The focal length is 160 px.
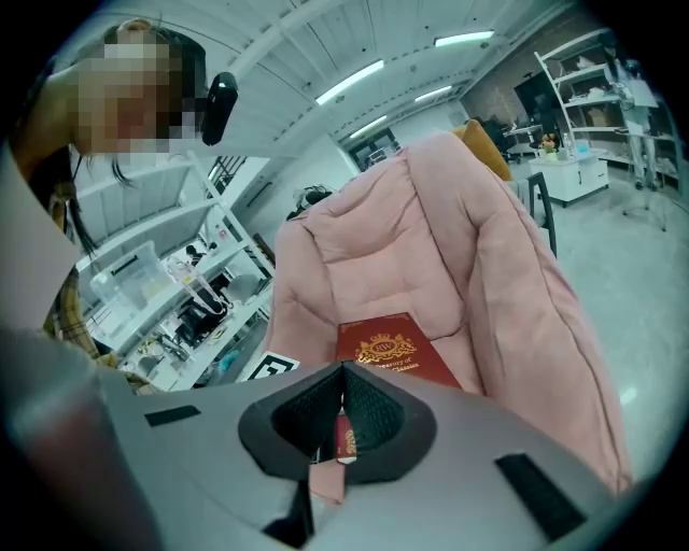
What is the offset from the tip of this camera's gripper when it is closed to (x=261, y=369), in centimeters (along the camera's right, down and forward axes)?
(-12.6, 9.2, 11.7)

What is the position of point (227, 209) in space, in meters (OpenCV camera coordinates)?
(-0.912, -0.548, 1.048)

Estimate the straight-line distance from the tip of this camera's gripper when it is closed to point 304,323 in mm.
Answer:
370

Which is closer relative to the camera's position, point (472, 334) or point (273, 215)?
point (472, 334)

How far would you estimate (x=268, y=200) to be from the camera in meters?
4.407

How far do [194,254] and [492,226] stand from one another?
1.880 metres

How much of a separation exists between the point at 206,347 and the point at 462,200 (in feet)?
4.564

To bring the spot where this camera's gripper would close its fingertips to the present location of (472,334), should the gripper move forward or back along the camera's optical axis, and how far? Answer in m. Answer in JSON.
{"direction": "forward", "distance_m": 0.137}

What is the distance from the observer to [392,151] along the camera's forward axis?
14.704 ft

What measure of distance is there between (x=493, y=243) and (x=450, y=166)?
0.187 meters

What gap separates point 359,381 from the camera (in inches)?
3.51

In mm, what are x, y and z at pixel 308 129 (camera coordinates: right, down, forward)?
(-832, -3455, 2903)

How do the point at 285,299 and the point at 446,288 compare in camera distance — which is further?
the point at 285,299

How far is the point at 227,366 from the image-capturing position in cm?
117.5

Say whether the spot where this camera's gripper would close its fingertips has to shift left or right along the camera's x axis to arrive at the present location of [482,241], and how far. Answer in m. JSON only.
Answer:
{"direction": "right", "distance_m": 0.232}

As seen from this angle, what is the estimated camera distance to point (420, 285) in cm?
37.7

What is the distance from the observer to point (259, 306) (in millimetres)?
1104

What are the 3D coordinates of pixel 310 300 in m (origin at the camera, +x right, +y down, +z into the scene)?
(-0.104, 0.066, 0.487)

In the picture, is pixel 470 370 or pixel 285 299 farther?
pixel 285 299

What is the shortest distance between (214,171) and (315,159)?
2.876 metres

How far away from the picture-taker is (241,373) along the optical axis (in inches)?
46.20

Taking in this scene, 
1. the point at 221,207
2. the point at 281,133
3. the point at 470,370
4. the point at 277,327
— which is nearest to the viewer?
the point at 470,370

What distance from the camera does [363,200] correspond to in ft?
1.376

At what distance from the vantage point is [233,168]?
127.18 inches

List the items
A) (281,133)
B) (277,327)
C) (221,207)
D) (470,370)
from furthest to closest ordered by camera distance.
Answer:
(281,133), (221,207), (277,327), (470,370)

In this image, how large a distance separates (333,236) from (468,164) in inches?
15.20

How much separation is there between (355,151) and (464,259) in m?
6.032
